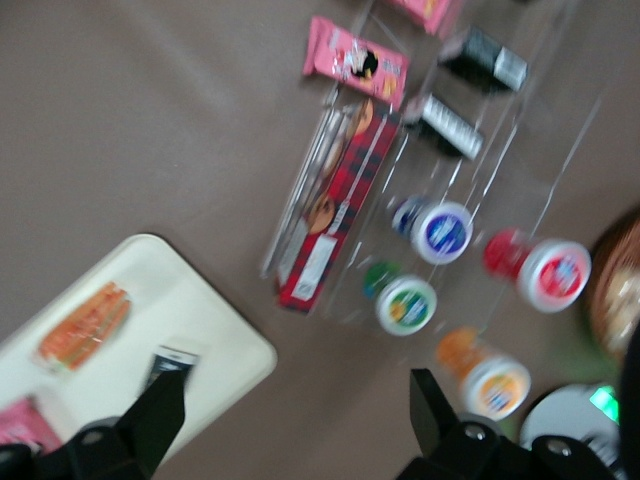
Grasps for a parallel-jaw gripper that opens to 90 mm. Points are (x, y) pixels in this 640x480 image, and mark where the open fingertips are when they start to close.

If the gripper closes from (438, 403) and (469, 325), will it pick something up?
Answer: No

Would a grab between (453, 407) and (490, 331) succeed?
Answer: Yes

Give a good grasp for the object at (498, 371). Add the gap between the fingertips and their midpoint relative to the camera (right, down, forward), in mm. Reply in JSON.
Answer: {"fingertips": [[452, 400], [512, 346]], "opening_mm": 80, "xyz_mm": [155, 131, 377]}

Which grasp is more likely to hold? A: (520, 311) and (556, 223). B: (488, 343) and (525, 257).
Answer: A

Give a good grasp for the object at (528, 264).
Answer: [[515, 307], [558, 227]]

